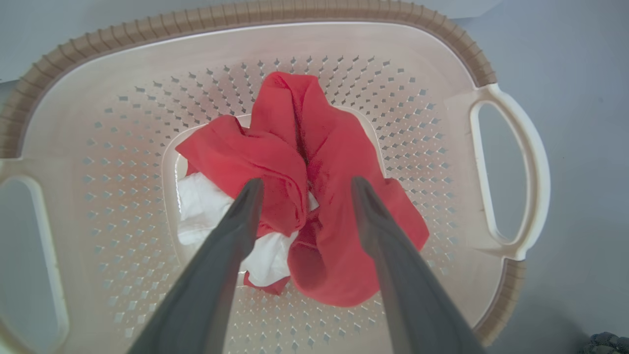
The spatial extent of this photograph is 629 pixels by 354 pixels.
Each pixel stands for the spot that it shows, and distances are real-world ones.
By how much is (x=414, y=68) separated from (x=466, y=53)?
3.6 centimetres

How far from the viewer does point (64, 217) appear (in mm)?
139

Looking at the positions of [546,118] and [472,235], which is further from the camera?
[546,118]

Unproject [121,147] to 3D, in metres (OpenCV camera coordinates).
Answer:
(-0.145, -0.018, 0.181)

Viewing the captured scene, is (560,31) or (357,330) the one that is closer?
(357,330)

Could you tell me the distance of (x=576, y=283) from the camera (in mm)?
329

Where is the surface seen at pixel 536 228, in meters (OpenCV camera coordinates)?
(0.152, 0.039, 0.158)

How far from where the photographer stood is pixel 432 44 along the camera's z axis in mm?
163

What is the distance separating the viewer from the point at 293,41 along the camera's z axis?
155 mm

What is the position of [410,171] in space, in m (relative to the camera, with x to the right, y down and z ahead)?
(0.111, 0.001, 0.274)

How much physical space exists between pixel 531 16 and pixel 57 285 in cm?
58.0

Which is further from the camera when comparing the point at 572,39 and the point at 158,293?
the point at 572,39

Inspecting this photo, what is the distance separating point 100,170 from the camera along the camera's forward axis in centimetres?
16.6

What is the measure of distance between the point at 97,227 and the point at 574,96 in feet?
1.91

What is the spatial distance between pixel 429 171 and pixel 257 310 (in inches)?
8.83

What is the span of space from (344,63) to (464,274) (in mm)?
204

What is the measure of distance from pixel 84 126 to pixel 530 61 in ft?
1.66

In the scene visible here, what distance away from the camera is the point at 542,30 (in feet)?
1.09

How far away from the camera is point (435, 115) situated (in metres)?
0.22

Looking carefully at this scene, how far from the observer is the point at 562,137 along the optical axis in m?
0.33

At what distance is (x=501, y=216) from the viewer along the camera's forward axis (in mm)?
316
